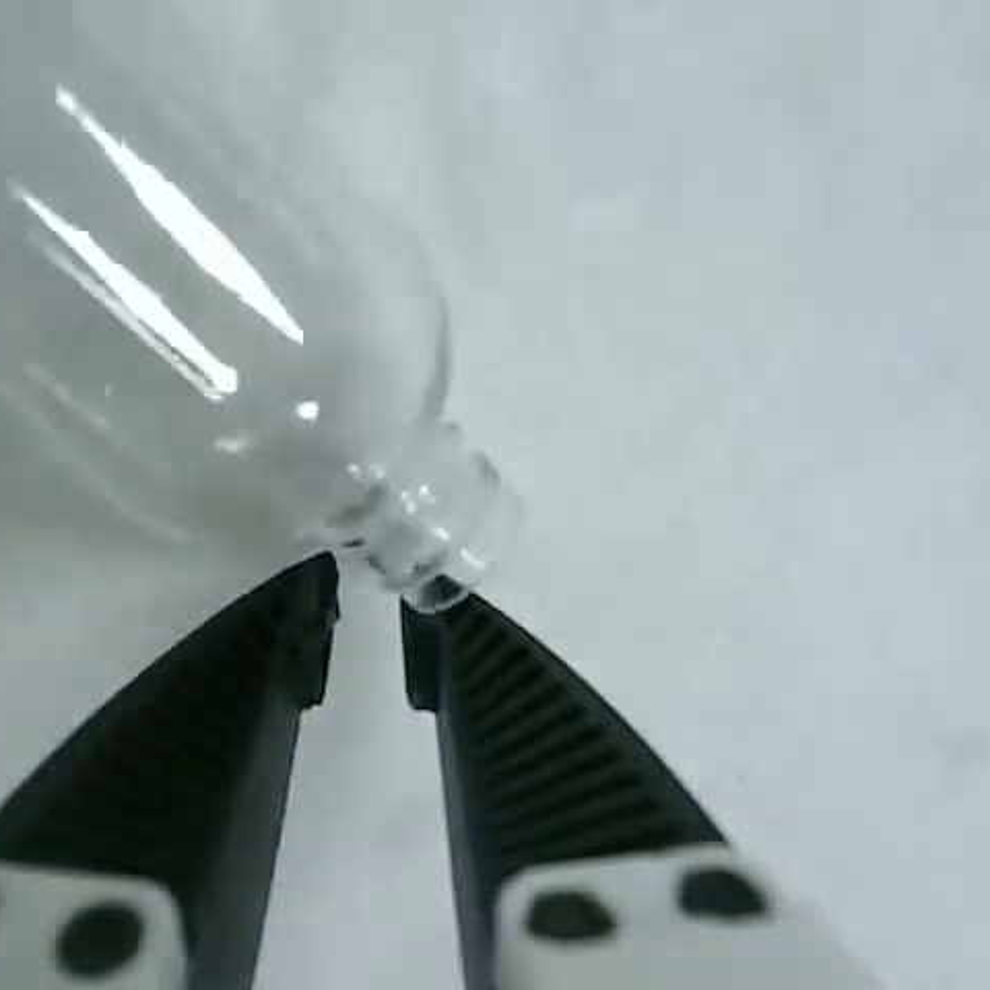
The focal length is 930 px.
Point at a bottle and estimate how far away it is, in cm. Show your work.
Pixel: (15, 205)
Endpoints: (36, 457), (221, 98)
Size in pixels = √((221 − 36)² + (457 − 98)²) = 404 px
True size ≈ 5.3 cm
Depth = focal length × true size ÷ size in pixels = 930 × 5.3 ÷ 404 = 12.2 cm
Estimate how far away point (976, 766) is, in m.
0.16
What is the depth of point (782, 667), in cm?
15.1
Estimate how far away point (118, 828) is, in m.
0.09
